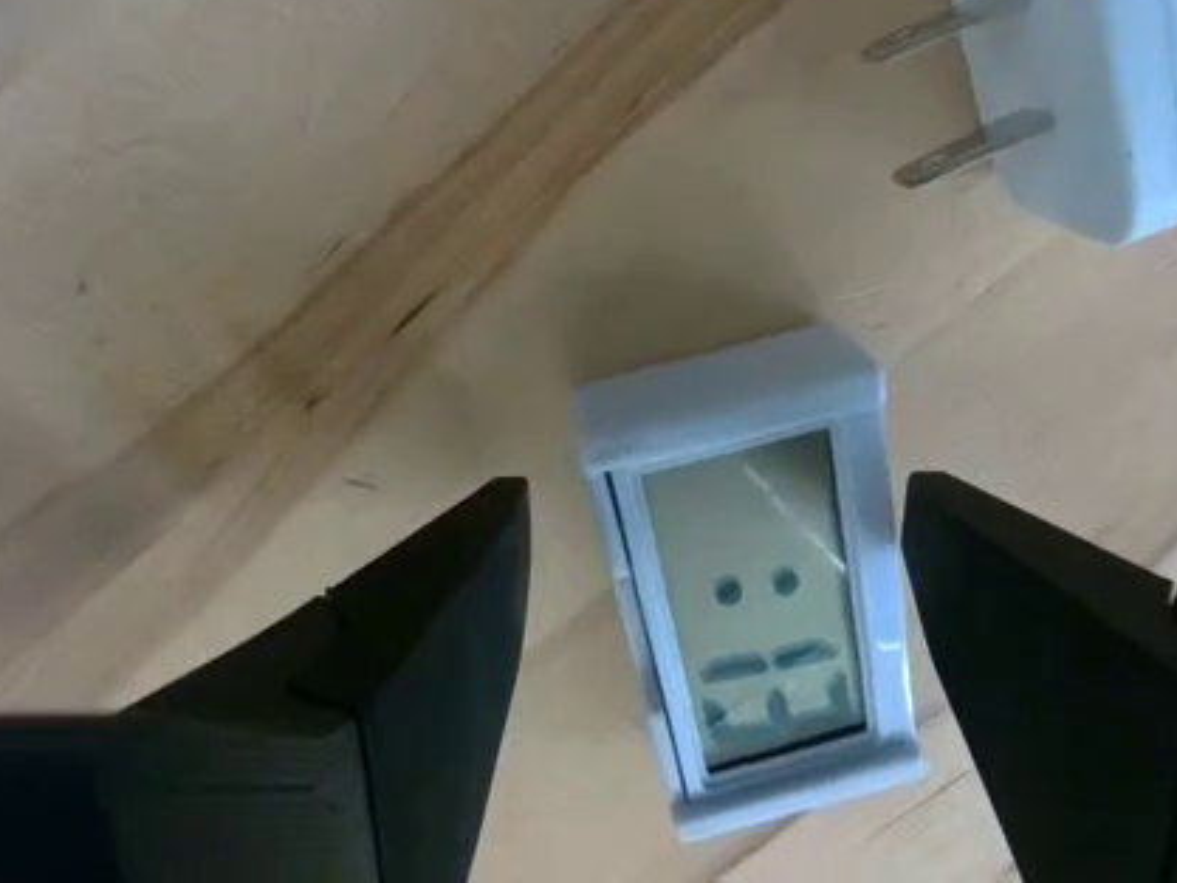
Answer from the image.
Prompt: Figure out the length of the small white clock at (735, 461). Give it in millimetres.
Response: 60 mm

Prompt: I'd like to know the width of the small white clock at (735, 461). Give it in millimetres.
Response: 33 mm

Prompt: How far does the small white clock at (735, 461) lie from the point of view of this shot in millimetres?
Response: 101 mm

